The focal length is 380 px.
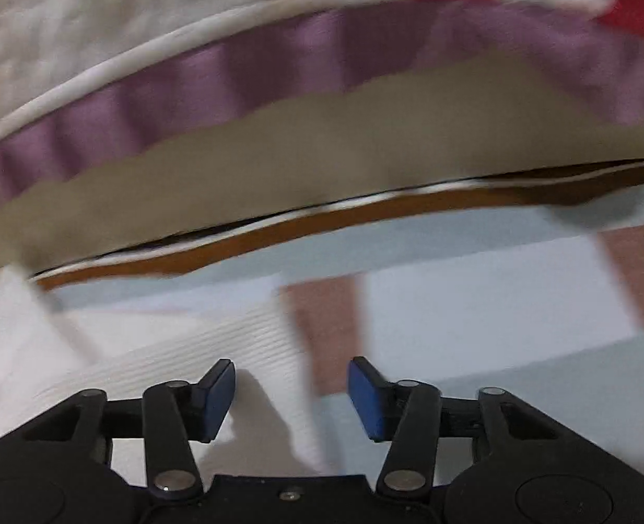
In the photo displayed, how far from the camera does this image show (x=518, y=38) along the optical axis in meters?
0.131

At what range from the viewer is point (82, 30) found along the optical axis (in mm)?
153

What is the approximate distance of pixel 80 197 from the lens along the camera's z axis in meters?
0.237

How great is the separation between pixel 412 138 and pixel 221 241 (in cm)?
13.5

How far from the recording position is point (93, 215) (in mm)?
250

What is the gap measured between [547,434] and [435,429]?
0.088 feet

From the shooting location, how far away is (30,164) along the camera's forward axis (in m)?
0.209

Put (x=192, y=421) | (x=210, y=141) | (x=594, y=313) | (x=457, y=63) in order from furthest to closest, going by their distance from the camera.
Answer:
(x=210, y=141)
(x=457, y=63)
(x=594, y=313)
(x=192, y=421)

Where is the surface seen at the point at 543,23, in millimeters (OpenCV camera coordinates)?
(95, -99, 120)

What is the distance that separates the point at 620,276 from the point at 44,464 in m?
0.239

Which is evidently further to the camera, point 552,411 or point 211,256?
point 211,256

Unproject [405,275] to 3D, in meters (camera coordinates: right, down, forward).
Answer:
(0.042, 0.007, 0.196)

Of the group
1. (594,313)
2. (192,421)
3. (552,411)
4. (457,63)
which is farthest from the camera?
(457,63)

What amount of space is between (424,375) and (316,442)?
5.4 centimetres

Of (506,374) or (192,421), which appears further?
(506,374)

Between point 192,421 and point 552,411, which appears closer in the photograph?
point 192,421

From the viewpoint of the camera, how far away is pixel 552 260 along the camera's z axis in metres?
0.180

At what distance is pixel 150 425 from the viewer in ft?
0.230

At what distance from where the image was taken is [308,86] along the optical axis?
18.9 centimetres

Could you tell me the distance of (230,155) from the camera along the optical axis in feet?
0.726

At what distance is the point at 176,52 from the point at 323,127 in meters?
0.091

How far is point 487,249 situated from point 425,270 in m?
0.037

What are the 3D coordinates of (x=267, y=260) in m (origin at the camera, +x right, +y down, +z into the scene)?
(-0.032, -0.001, 0.224)
